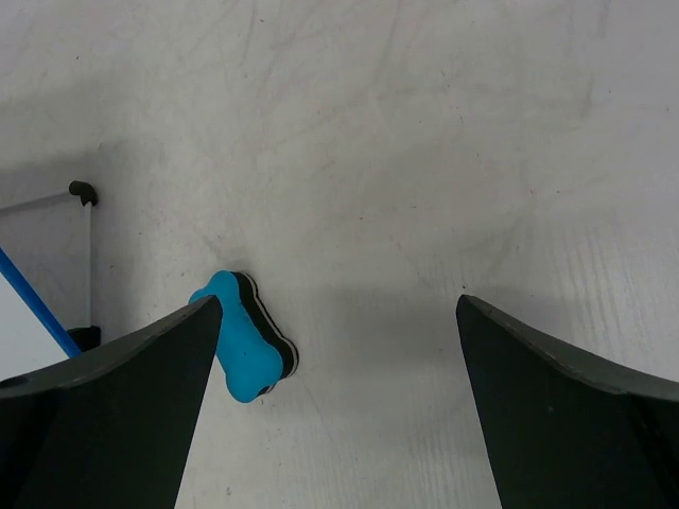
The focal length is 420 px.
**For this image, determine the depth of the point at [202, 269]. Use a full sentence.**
The camera depth at the point at [202, 269] is 0.267 m.

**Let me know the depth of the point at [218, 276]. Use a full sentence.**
The point at [218, 276] is at a depth of 0.240 m.

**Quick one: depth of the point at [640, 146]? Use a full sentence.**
From where the picture was taken, the point at [640, 146] is about 0.182 m away.

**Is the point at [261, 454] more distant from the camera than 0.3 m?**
Nope

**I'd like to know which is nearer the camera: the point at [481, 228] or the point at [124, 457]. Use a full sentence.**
Between the point at [481, 228] and the point at [124, 457], the one that comes first in depth is the point at [124, 457].

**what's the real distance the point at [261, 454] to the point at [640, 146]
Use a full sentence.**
Going straight from the point at [261, 454] to the point at [640, 146] covers 0.251 m.

